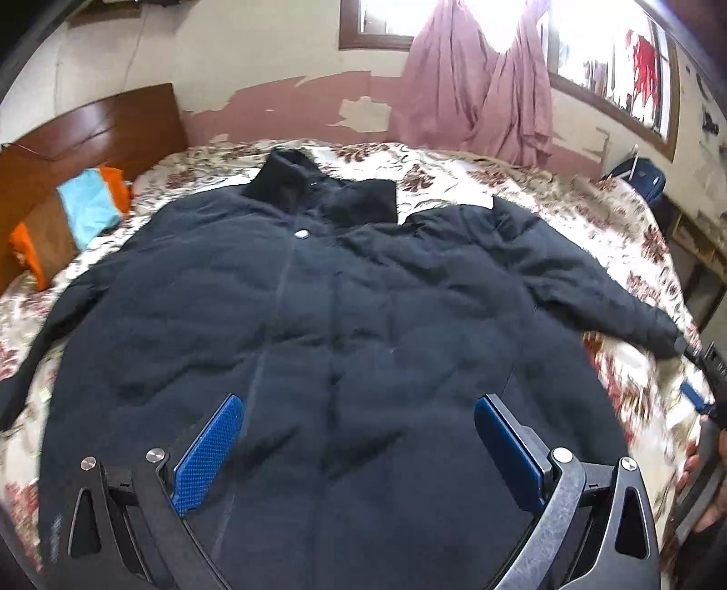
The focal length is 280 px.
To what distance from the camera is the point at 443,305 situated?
0.842 feet

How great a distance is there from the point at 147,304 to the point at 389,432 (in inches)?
9.38

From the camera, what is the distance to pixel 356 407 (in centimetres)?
18.3

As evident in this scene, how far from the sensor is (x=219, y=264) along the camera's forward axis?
0.260 metres

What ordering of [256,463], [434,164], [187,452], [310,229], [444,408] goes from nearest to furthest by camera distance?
[187,452] → [256,463] → [444,408] → [310,229] → [434,164]

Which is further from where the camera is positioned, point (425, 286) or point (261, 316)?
point (425, 286)

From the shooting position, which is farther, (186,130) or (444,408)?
(186,130)

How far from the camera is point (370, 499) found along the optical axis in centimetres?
12.6

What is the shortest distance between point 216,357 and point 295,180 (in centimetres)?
29.1

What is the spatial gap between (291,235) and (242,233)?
2.41 inches

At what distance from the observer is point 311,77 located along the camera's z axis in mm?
859

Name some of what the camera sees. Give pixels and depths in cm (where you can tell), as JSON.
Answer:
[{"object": "tall collar", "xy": [291, 175], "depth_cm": 36.8}, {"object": "wooden headboard", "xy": [91, 132]}, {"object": "dark jacket", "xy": [318, 318], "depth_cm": 25.0}]

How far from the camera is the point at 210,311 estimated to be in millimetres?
223

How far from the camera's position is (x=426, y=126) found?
0.910 m

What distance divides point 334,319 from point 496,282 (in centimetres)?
16.4

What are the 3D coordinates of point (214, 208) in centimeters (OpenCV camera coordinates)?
(-19.3, -14.4, 32.0)

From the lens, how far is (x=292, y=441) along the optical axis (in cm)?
16.2

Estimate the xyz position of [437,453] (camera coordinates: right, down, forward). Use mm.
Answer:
(46, 79, 145)
